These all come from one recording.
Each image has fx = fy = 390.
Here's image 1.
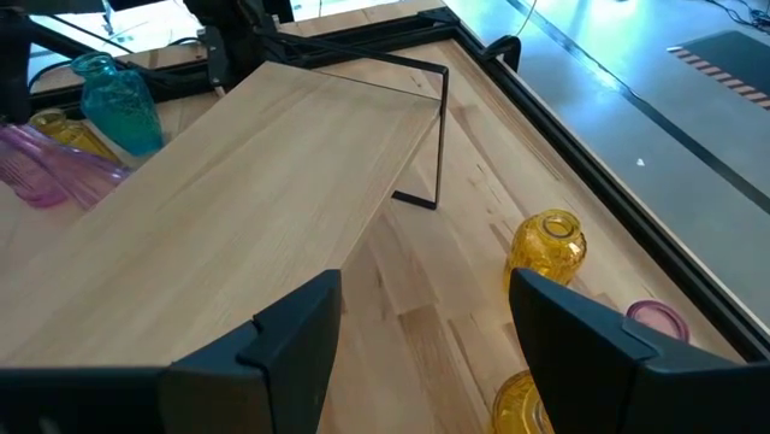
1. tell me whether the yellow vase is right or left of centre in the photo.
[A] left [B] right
B
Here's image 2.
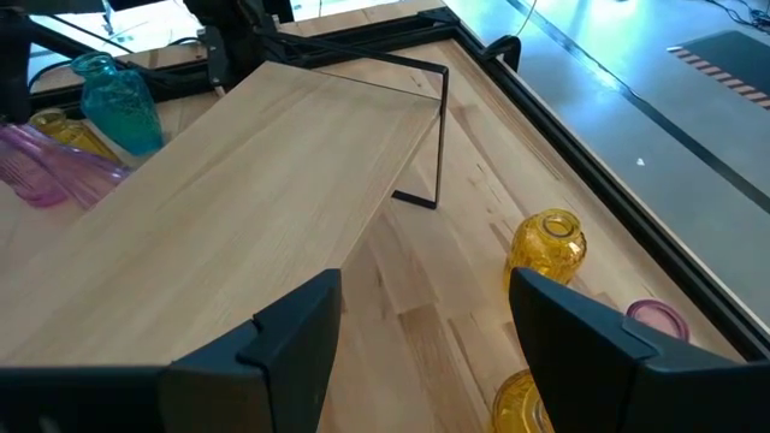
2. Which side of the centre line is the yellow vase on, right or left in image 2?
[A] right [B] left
A
